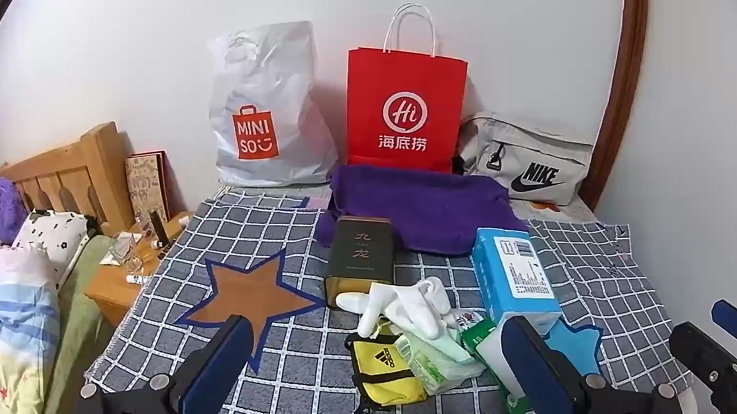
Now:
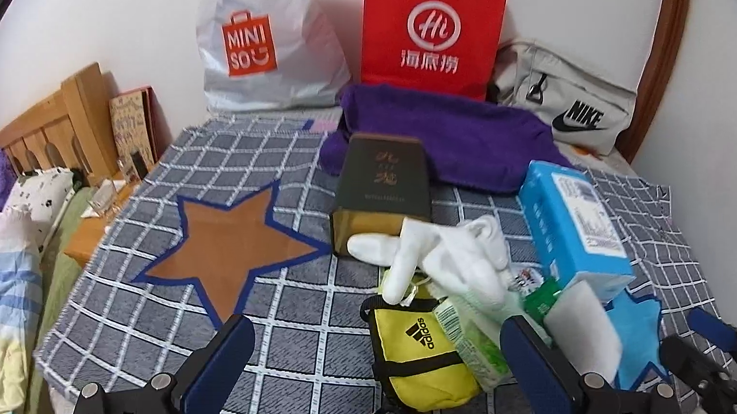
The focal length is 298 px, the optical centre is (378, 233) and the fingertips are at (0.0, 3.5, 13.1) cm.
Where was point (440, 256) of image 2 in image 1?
[396, 306]
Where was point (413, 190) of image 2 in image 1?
[380, 261]
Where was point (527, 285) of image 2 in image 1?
[467, 324]
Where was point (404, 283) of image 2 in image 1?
[372, 324]
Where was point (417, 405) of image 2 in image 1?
[381, 401]
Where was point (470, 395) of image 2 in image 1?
[418, 396]
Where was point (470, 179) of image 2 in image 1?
[430, 246]
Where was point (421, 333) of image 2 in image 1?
[385, 357]
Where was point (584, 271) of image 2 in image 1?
[511, 312]
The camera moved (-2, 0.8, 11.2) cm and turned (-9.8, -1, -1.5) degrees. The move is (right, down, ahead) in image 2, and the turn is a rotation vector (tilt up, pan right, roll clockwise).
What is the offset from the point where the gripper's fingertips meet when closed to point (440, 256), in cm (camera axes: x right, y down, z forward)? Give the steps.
Same point in image 1: (396, 306)
Lens distortion: small
Corrected for the turn = (396, 306) rotated by (9.8, 1, 1.5) degrees = (399, 254)
Parallax in x = 399 - 440 = -41 px
Pixels from centre = 399 - 378 = 21 px
Depth = (focal length * move right - pixels from centre * move ahead) / parallax = (298 * (-2) - 21 * 11.2) / (-41) = (-596 - 235.2) / (-41) = -831.2 / (-41) = 20.3 cm
Right of the camera = (x - centre x) * depth / focal length = (440 - 378) * 20.3 / 298 = 4.2 cm
Down from the camera = (y - centre y) * depth / focal length = (256 - 233) * 20.3 / 298 = 1.6 cm
From the fingertips = (right, down, depth) - fingertips = (4.2, 1.6, 20.3) - (0.0, 3.5, 13.1) = (4.2, -1.9, 7.2) cm
Would the fingertips close on that exact spot? no
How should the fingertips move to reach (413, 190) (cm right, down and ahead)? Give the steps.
Same point in image 1: (380, 261)
Lens distortion: small
Corrected for the turn = (380, 261) rotated by (9.8, 1, 1.5) degrees = (385, 210)
Parallax in x = 385 - 413 = -28 px
Pixels from centre = 385 - 378 = 7 px
Depth = (focal length * move right - pixels from centre * move ahead) / parallax = (298 * (-2) - 7 * 11.2) / (-28) = (-596 - 78.4) / (-28) = -674.4 / (-28) = 24.1 cm
Right of the camera = (x - centre x) * depth / focal length = (413 - 378) * 24.1 / 298 = 2.8 cm
Down from the camera = (y - centre y) * depth / focal length = (190 - 233) * 24.1 / 298 = -3.5 cm
From the fingertips = (right, down, depth) - fingertips = (2.8, -3.5, 24.1) - (0.0, 3.5, 13.1) = (2.8, -7.0, 11.0) cm
Would the fingertips close on that exact spot? no
